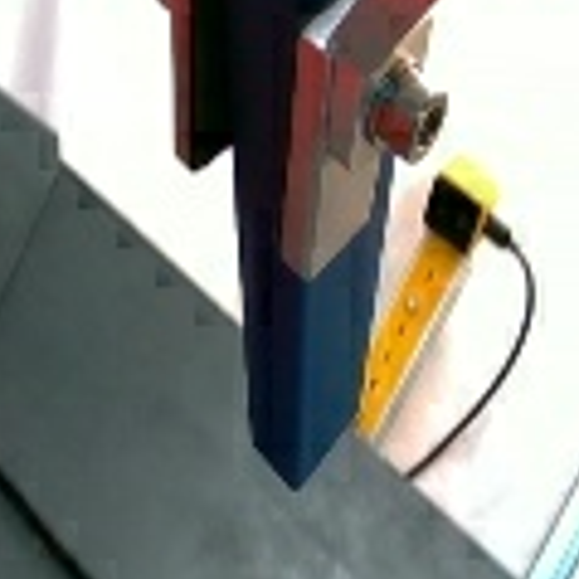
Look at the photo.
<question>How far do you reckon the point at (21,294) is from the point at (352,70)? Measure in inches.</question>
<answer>20.6in</answer>
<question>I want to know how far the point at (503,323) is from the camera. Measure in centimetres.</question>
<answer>64.9cm</answer>
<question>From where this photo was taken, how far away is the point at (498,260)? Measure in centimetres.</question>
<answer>66.2cm</answer>
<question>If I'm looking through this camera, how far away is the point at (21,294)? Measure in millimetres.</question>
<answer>578mm</answer>
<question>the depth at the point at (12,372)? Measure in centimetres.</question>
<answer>53.4cm</answer>
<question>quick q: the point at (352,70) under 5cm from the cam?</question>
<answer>no</answer>
